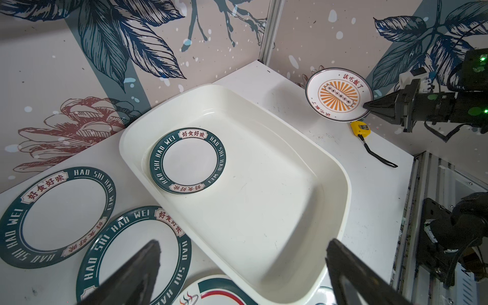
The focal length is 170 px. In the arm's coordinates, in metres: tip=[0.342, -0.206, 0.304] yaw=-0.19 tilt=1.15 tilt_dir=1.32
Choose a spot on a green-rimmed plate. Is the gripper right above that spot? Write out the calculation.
Green-rimmed plate: pixel (187, 160)
Going straight down, the gripper lands at: (223, 281)
Offset right in the picture: about -0.106 m
Offset up in the picture: about 0.230 m
Picture right, in the arm's axes = (cos(yaw), sin(yaw)) = (cos(-0.19), sin(-0.19)) = (0.982, -0.189)
Picture up, in the arm's axes = (-sin(yaw), cos(yaw)) = (0.189, 0.982)
Move = offset right * picture right + offset up * picture up = -0.106 * (0.982, -0.189) + 0.230 * (0.189, 0.982) = (-0.061, 0.246) m
Target = tip + move = (0.342, -0.206) + (-0.061, 0.246) = (0.281, 0.040) m
Distance to move = sqrt((-0.061)^2 + 0.246^2) = 0.253 m
Lined up (within 0.02 m)? 0.253 >= 0.02, so no
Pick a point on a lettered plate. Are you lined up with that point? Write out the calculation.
Lettered plate: pixel (146, 224)
Going straight down, the gripper lands at: (223, 281)
Offset right in the picture: about -0.161 m
Offset up in the picture: about 0.088 m
Picture right, in the arm's axes = (cos(yaw), sin(yaw)) = (cos(-0.19), sin(-0.19)) = (0.982, -0.189)
Picture up, in the arm's axes = (-sin(yaw), cos(yaw)) = (0.189, 0.982)
Move = offset right * picture right + offset up * picture up = -0.161 * (0.982, -0.189) + 0.088 * (0.189, 0.982) = (-0.141, 0.117) m
Target = tip + move = (0.342, -0.206) + (-0.141, 0.117) = (0.201, -0.089) m
Distance to move = sqrt((-0.141)^2 + 0.117^2) = 0.183 m
Lined up (within 0.02 m)? 0.183 >= 0.02, so no
